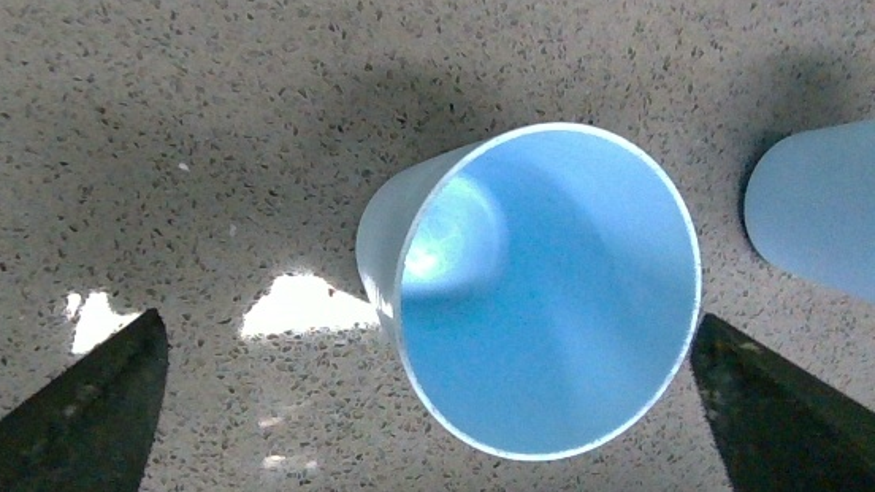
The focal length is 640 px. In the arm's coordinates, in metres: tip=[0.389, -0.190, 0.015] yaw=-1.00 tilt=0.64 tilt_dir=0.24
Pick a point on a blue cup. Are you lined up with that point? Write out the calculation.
Blue cup: pixel (528, 259)
Where the gripper would land if lowered straight down: (310, 302)
Offset right in the image: about 0.066 m
Offset up in the image: about 0.016 m
Image right, in the arm's axes = (cos(yaw), sin(yaw)) = (cos(-1.00), sin(-1.00)) = (0.540, -0.841)
Image up, in the arm's axes = (-sin(yaw), cos(yaw)) = (0.841, 0.540)
Move = offset right * image right + offset up * image up = 0.066 * (0.540, -0.841) + 0.016 * (0.841, 0.540) = (0.049, -0.047) m
Target = tip + move = (0.389, -0.190) + (0.049, -0.047) = (0.438, -0.237) m
Length of the move = sqrt(0.049^2 + (-0.047)^2) = 0.068 m
Lined up (within 0.02 m)? 0.068 >= 0.02, so no
